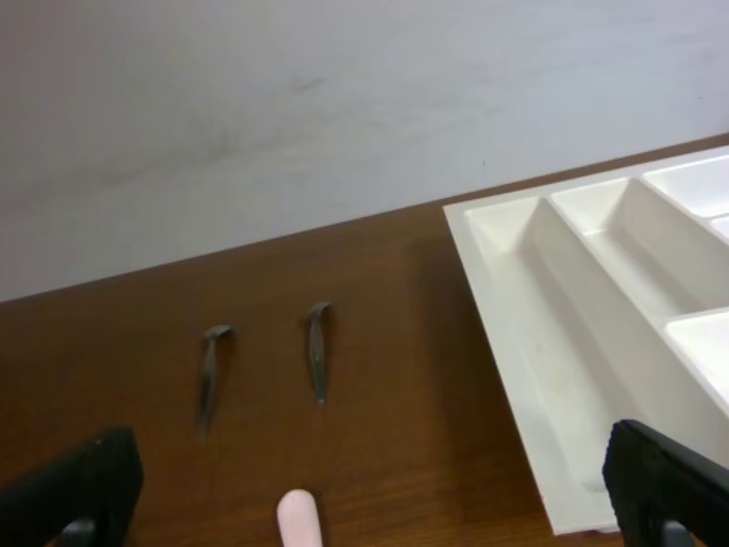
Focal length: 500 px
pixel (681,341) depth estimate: 0.263 meters
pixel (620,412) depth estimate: 0.290 meters
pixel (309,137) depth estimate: 0.591 meters
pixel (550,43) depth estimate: 0.549 meters
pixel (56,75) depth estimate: 0.553 meters
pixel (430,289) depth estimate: 0.450 meters
